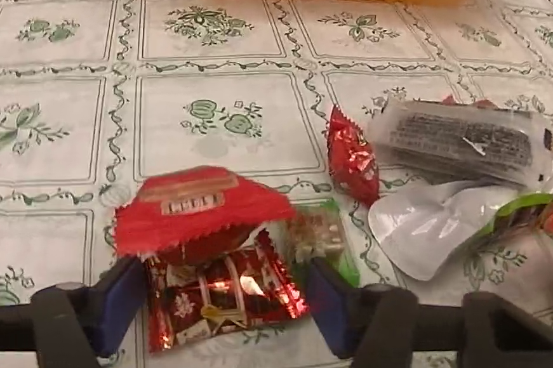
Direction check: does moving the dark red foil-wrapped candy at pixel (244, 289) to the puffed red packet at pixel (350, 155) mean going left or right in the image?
Right.
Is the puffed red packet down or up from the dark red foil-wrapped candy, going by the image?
Up.
